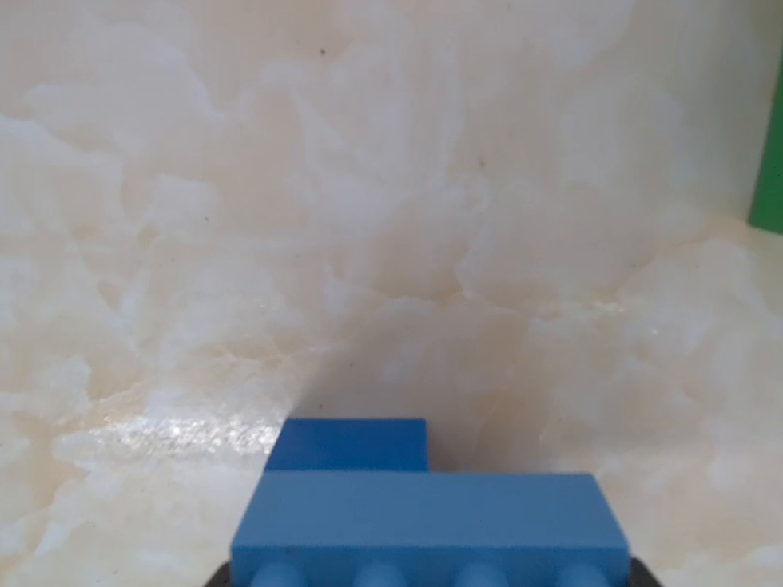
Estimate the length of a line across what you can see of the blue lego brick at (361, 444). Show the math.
True size ≈ 3.0 cm
Endpoints: (275, 444), (427, 445)
Size in the image = √((427 − 275)² + (445 − 444)²) = 152 px
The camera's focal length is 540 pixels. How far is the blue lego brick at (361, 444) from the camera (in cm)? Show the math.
Depth = focal length × true size / size in the image = 540 × 3.0 / 152 = 10.7 cm
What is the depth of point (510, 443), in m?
0.118
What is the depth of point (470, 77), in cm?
9.9
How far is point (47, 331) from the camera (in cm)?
10.7
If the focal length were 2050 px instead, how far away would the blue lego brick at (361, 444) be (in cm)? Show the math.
Depth = focal length × true size / size in the image = 2050 × 3.0 / 152 = 40.5 cm
